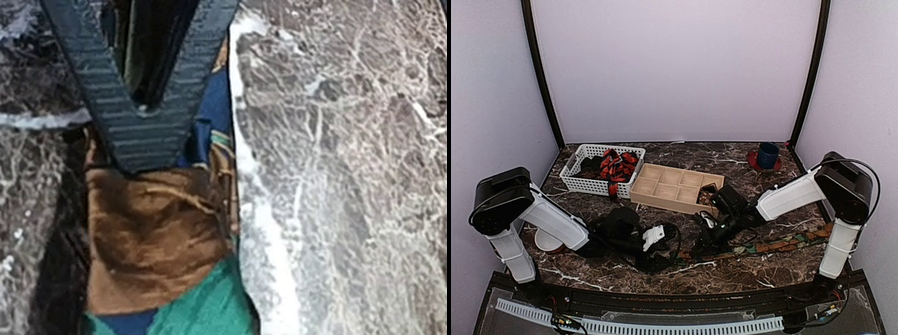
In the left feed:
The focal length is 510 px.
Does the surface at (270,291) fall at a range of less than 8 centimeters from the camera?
No
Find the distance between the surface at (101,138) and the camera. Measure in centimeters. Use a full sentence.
Along the camera's viewing axis, the surface at (101,138) is 12.0 centimeters out.
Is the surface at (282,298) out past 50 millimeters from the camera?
Yes
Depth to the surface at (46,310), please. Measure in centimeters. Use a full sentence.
The surface at (46,310) sits 11.3 centimeters from the camera.
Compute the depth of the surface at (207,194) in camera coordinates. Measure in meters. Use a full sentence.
Along the camera's viewing axis, the surface at (207,194) is 0.114 meters out.
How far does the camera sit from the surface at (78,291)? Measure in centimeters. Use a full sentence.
The distance from the camera to the surface at (78,291) is 11.7 centimeters.
